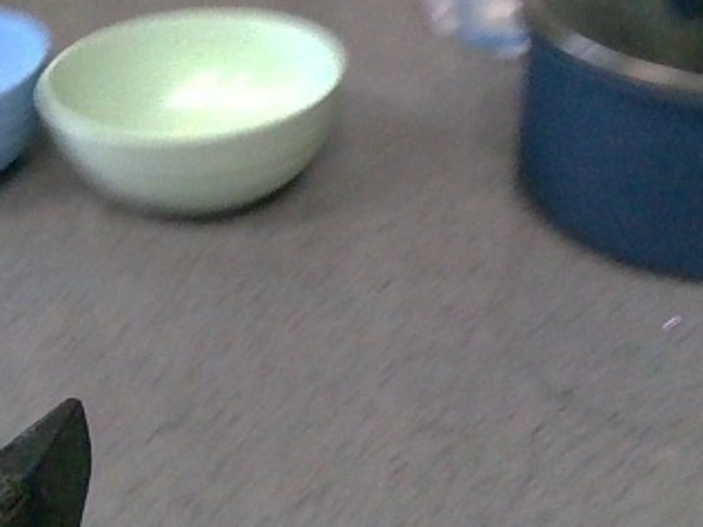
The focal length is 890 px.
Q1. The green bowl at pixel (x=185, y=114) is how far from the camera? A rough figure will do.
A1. Somewhere near 18 inches.

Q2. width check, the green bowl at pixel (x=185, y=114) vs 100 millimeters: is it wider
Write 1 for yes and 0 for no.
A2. 1

